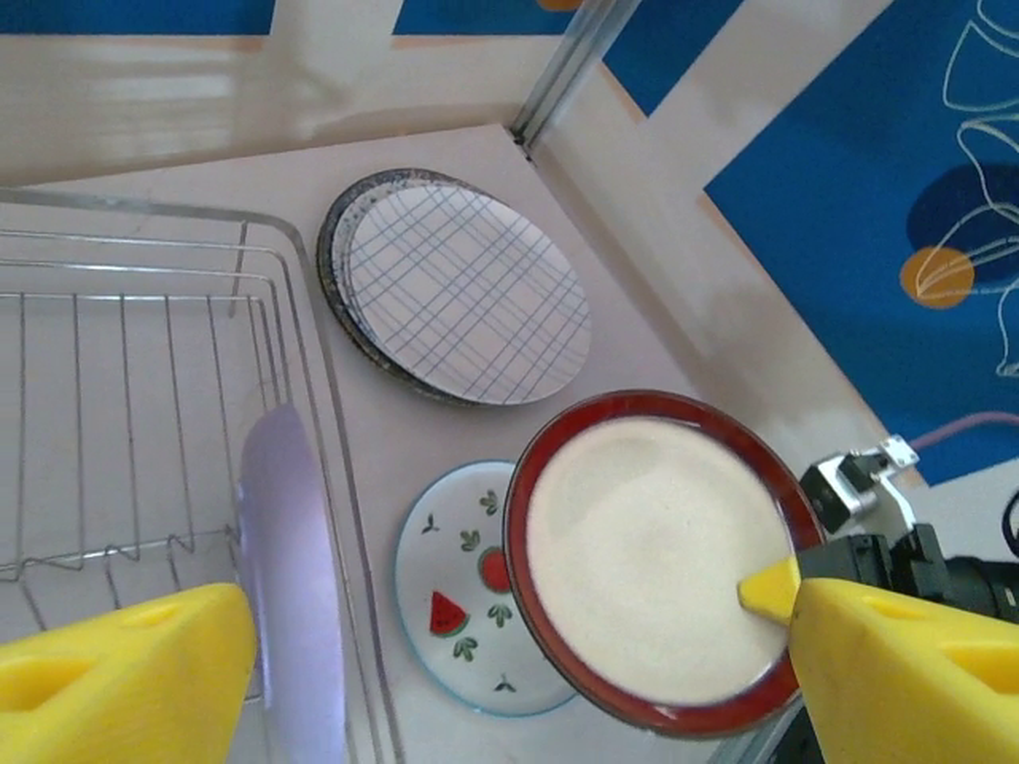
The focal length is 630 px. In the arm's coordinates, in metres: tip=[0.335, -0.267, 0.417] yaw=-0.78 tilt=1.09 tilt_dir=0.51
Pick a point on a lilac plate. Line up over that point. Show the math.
Lilac plate: pixel (292, 557)
Where the gripper would land: (233, 744)
Error right in the picture ≈ -0.008 m, after correcting for the viewing angle (in raw pixels, the point is right of the landing spot)
Error up in the picture ≈ 0.064 m
Picture right, in the arm's axes = (cos(yaw), sin(yaw)) = (cos(-0.78), sin(-0.78)) = (0.711, -0.703)
Picture up, in the arm's axes = (-sin(yaw), cos(yaw)) = (0.703, 0.711)
Move = error right * picture right + error up * picture up = -0.008 * (0.711, -0.703) + 0.064 * (0.703, 0.711) = (0.039, 0.051) m
Goal = tip + move = (0.335, -0.267) + (0.039, 0.051) = (0.374, -0.216) m
Length of the move = sqrt(0.039^2 + 0.051^2) = 0.064 m
Lined up before the move (within 0.02 m)? 0.064 >= 0.02, so no
